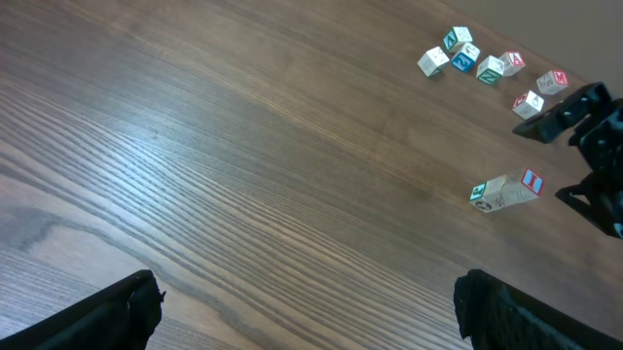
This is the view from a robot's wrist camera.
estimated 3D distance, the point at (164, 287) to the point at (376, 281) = 238 millimetres
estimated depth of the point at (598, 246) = 483 millimetres
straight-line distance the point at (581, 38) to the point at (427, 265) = 516 millimetres
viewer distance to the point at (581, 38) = 560 millimetres
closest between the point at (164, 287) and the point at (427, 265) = the point at (164, 287)
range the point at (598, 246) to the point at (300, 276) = 471 millimetres
